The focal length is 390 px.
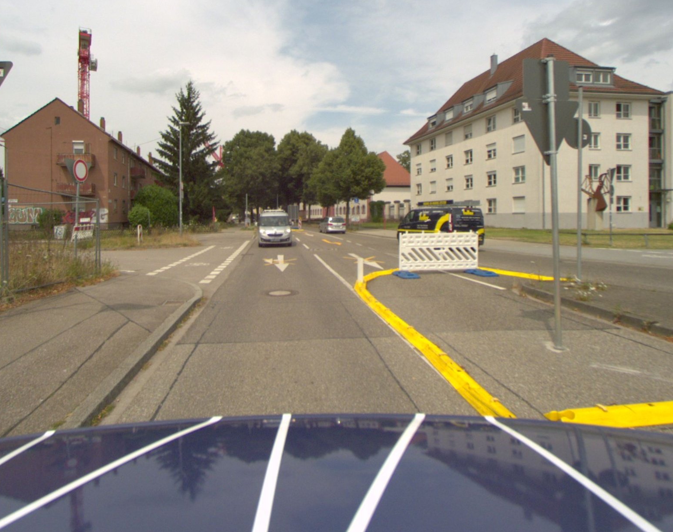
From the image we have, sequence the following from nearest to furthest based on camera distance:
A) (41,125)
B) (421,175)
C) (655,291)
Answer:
1. (655,291)
2. (41,125)
3. (421,175)

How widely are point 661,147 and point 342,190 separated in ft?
94.9

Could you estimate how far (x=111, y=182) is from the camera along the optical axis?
35.8 metres

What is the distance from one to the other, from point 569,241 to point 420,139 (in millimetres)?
33391

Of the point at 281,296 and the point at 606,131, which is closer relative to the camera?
the point at 281,296

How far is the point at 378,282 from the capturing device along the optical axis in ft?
33.0

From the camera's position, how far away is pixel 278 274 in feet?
37.7

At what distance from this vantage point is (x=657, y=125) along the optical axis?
38125mm

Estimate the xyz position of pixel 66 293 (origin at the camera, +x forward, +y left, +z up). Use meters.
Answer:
(7.33, 5.40, -0.57)

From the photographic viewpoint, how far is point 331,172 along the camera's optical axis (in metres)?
42.8

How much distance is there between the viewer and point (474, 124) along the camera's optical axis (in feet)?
138

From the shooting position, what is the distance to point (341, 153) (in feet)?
140

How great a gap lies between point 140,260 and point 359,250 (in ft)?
32.1

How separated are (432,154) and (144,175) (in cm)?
3659

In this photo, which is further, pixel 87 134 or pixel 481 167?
pixel 481 167

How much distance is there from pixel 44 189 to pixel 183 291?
35890 mm

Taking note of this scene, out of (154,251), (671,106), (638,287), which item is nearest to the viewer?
(638,287)

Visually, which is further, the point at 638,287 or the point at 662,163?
the point at 662,163

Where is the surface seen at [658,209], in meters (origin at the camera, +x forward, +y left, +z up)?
(38.93, -28.29, 5.35)

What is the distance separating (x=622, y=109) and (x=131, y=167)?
50.3m

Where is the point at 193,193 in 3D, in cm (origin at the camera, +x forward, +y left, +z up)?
(4462, 1721, 847)

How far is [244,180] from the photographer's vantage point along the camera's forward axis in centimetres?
5874

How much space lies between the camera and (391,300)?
26.2ft
